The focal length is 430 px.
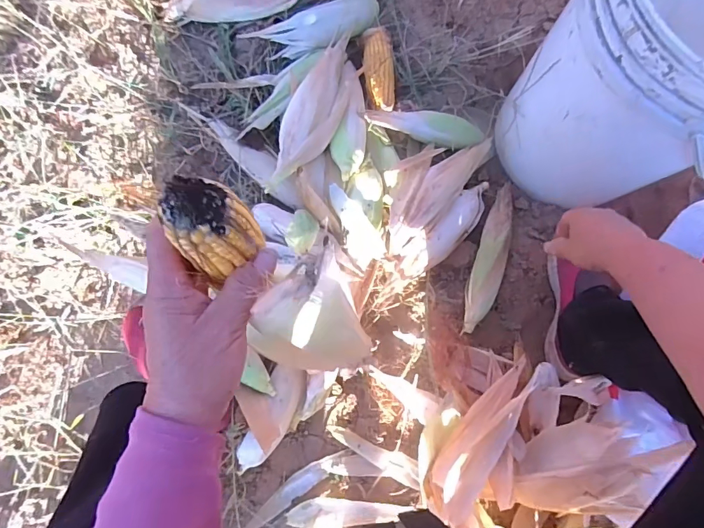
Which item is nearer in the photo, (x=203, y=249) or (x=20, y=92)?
(x=203, y=249)

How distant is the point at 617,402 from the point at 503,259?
0.266m

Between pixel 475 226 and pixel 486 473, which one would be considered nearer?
pixel 486 473

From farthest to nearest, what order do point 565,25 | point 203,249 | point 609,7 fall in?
point 565,25, point 609,7, point 203,249

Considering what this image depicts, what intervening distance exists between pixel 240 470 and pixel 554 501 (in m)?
0.465

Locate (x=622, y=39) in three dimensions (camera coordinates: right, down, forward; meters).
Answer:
(0.274, -0.228, 0.431)

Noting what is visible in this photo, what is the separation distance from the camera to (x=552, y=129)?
59.0 cm

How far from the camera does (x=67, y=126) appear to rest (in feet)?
2.399

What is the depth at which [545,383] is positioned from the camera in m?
0.609

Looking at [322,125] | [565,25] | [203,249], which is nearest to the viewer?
[203,249]

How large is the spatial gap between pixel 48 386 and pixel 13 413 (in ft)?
0.207

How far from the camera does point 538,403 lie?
24.31 inches

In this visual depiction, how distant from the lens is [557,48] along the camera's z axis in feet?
1.784

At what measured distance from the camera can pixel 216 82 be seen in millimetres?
738

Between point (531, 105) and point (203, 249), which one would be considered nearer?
point (203, 249)

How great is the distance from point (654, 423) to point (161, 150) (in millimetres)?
865

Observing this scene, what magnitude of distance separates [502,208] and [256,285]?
57.4 cm

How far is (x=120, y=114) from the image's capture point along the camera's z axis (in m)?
0.725

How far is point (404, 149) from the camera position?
760 millimetres

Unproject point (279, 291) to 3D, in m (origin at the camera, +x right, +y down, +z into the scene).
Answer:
(-0.042, 0.016, 0.244)

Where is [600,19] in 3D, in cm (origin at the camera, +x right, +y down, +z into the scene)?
(26.1, -25.7, 44.7)

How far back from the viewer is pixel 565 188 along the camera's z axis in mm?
683

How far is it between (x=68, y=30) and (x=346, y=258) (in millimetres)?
636
